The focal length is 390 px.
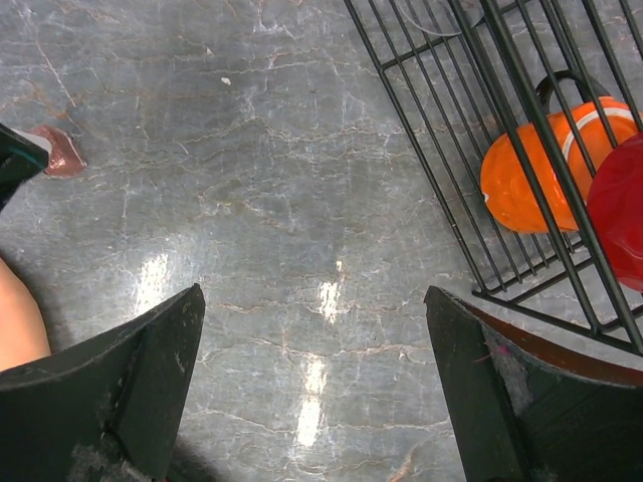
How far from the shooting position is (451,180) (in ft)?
1.114

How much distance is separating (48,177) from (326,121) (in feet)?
0.760

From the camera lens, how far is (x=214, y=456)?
339mm

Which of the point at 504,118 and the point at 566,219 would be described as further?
the point at 566,219

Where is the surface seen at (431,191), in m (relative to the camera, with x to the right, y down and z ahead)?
(0.097, -0.044, 0.342)

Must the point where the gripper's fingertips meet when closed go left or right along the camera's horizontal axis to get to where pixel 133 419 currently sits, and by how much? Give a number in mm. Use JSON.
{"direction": "left", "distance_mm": 42}

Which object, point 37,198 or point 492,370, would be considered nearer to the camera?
point 492,370

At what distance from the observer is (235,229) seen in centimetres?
33.0

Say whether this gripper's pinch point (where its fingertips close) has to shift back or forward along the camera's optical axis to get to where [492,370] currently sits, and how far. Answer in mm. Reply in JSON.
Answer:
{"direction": "back", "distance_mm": 56}

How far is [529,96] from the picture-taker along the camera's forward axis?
0.558 feet

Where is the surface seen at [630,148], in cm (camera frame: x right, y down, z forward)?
(15.4, -4.6, 19.2)

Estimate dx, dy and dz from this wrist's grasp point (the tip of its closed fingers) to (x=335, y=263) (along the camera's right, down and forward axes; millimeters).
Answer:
(15, -2, 190)

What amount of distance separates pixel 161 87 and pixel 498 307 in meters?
0.348

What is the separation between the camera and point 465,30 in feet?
0.652

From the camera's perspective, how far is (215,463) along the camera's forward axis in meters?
0.339

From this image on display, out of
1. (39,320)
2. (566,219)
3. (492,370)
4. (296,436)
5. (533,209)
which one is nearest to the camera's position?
(492,370)

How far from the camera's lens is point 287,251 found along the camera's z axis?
1.099 ft

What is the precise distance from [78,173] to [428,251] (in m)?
0.300

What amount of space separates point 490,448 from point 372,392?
26.8 cm

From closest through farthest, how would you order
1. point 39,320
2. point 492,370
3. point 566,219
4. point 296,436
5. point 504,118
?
point 492,370, point 504,118, point 566,219, point 39,320, point 296,436

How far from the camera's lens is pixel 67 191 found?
0.318 meters

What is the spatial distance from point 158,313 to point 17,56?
1.054ft

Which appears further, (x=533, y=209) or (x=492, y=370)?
(x=533, y=209)

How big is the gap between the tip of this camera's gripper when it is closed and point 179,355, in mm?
52

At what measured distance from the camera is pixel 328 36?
328 millimetres

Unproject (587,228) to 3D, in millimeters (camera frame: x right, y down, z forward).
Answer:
(124, -6, 181)

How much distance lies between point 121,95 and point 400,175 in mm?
240
